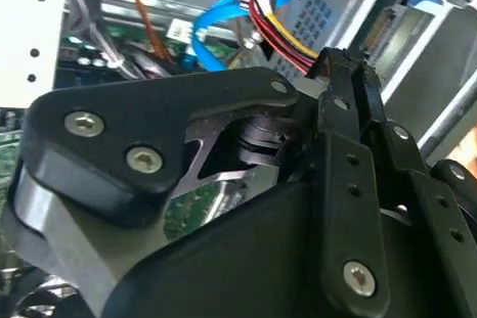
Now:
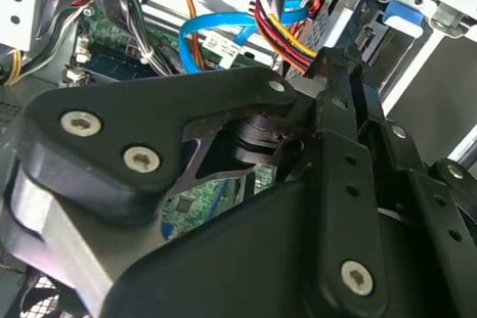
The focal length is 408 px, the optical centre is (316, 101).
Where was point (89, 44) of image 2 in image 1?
hidden
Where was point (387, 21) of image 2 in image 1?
[416, 5]
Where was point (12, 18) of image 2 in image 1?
[29, 77]
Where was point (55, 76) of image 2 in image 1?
out of view
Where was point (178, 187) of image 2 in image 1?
on the gripper
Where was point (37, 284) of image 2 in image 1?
out of view
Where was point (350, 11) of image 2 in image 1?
out of view
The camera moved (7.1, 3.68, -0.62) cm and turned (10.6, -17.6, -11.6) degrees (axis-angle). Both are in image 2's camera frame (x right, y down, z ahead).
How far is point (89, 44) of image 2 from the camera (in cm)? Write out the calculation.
Same point in image 1: hidden, so can't triangulate
Depth ≈ 31.8 cm
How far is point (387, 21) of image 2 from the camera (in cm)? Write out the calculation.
Same point in image 1: (416, 5)
Lens distortion: small
Without the rotation = (416, 5) rotated by (-10.6, 17.6, 11.6) degrees = (572, 113)
Parallax in x = 572 - 387 = 185 px
Pixels from centre = 572 - 316 = 256 px
Depth = (focal length · move right - pixels from centre · move ahead) / parallax = (408 · 7.1 - 256 · (-0.62)) / 185 = (2896.8 - (-158.72)) / 185 = 3055.52 / 185 = 16.5 cm
